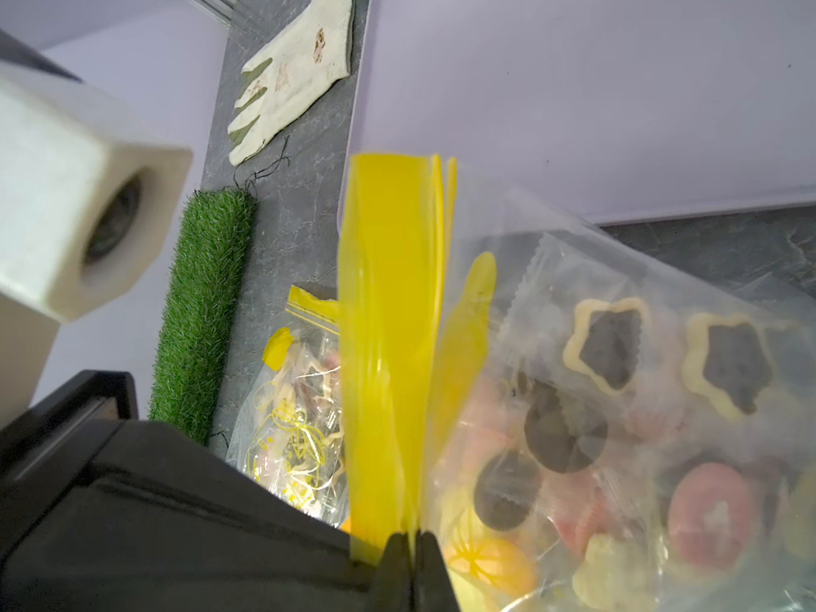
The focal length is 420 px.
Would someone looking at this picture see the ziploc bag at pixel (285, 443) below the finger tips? no
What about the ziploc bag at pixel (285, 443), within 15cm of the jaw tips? no
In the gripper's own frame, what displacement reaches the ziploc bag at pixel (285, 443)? left 9.8cm, then down 14.3cm, then forward 19.7cm
